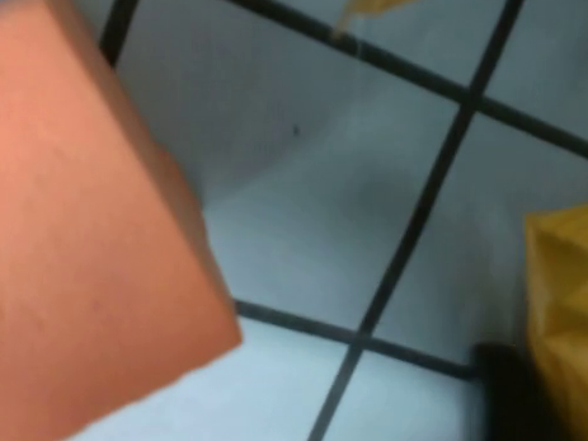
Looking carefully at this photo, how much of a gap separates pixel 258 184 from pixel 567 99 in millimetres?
51

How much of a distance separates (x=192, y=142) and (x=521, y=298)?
0.205 ft

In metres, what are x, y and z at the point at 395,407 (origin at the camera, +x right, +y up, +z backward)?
(0.018, -0.033, -0.136)

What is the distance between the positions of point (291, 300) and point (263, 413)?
2.1 cm

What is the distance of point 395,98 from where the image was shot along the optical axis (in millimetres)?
116

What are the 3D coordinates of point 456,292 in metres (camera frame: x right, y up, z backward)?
(0.028, -0.012, -0.129)

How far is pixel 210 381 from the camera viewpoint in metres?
0.127

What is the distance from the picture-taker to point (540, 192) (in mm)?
126

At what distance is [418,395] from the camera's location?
136 mm

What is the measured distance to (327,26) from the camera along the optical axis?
0.365 ft

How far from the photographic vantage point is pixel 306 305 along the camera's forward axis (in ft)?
0.411

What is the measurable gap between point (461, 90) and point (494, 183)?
0.055 ft

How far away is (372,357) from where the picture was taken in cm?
13.1

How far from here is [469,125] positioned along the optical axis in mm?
120

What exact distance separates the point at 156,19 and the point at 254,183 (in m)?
0.027

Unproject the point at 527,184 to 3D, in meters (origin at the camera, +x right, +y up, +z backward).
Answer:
(0.038, 0.006, -0.125)

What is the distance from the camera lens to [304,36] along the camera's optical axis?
11.1 centimetres

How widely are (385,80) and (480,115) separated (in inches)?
0.66
